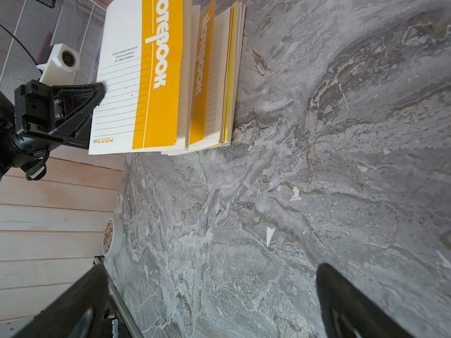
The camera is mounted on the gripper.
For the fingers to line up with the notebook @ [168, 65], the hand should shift 5.2 centimeters to the left.
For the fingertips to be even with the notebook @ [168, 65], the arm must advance 19.1 centimeters.
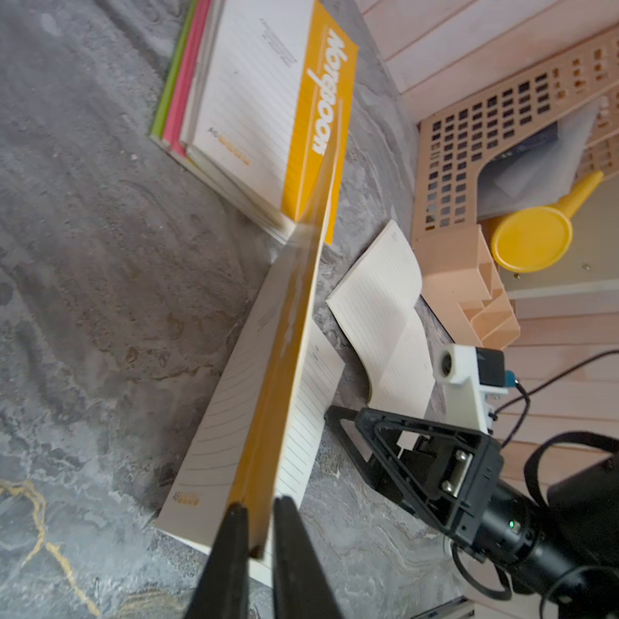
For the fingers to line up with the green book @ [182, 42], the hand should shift 5.4 centimeters to the left.
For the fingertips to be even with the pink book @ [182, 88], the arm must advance 20.1 centimeters.
